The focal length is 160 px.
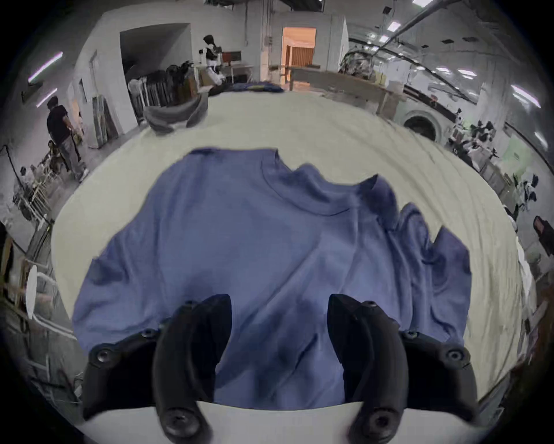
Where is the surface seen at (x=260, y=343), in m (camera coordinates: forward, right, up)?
(0.110, -0.013, -0.098)

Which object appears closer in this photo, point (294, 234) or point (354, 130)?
point (294, 234)

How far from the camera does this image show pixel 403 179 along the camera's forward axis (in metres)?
0.253

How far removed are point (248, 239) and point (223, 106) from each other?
0.492m

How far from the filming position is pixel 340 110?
1.628 ft

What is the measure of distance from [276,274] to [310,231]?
58mm

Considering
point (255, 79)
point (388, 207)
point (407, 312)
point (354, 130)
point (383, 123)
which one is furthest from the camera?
point (255, 79)

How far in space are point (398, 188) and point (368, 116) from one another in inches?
20.25

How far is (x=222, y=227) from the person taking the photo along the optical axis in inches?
6.53

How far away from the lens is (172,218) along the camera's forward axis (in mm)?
166

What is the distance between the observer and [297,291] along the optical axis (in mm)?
134

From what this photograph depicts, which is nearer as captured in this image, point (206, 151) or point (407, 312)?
point (407, 312)

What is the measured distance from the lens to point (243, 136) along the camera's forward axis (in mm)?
288

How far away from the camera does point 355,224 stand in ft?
0.583

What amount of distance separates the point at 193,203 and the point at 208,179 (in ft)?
0.142

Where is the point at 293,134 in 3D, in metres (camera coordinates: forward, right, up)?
(0.303, 0.034, 0.179)

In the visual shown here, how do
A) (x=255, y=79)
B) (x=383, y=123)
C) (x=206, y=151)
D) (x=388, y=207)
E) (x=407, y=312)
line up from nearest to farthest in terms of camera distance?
(x=407, y=312) < (x=388, y=207) < (x=206, y=151) < (x=383, y=123) < (x=255, y=79)

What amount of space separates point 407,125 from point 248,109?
1.392m

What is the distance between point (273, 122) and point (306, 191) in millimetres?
241

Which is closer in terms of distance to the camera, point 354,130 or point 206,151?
point 206,151

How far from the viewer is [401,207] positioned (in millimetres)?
206

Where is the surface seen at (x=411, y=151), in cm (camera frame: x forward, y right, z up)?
(35.6, 40.2, 21.1)

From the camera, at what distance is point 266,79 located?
4.089m
